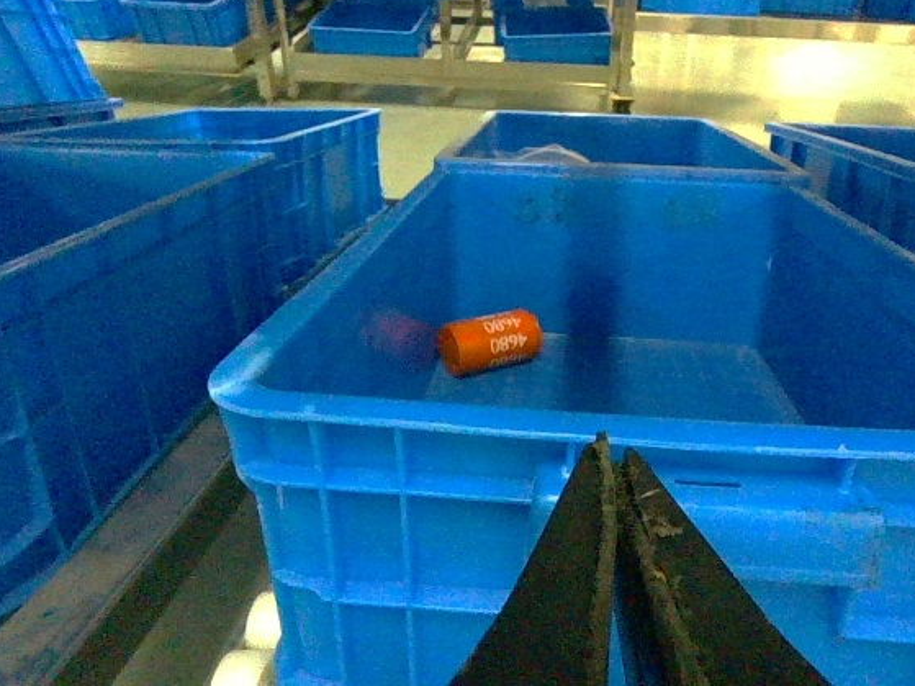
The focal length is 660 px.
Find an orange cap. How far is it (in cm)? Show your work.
Pixel: (504, 338)
Endpoints: (441, 353), (540, 329)
Apparent size = √((540 - 441)² + (353 - 329)²) = 102 px
True size ≈ 8.7 cm
Distance from the camera = focal length · true size / apparent size = 660 · 8.7 / 102 = 56.3 cm
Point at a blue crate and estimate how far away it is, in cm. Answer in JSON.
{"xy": [850, 472], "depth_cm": 19.1}
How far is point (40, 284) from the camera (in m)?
0.325
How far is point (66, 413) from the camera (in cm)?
34.9
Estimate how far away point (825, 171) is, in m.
0.815
